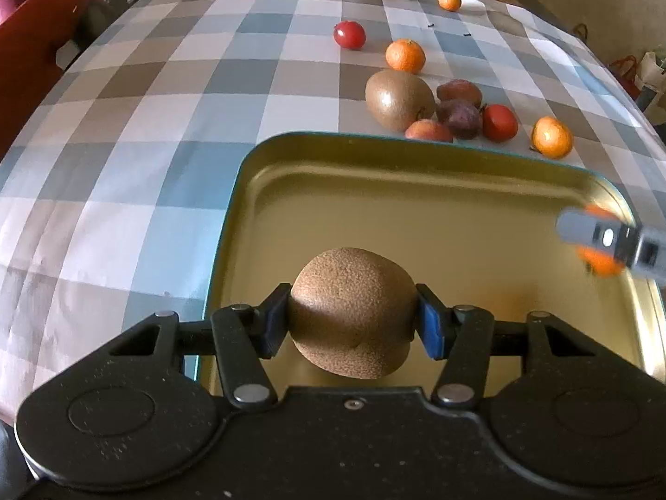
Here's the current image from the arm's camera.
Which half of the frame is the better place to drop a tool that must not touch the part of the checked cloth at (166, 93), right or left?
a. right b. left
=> a
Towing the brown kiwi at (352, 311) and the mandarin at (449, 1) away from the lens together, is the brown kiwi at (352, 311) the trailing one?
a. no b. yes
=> b
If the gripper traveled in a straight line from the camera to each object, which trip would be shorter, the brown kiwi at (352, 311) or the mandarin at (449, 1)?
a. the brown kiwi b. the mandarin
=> a
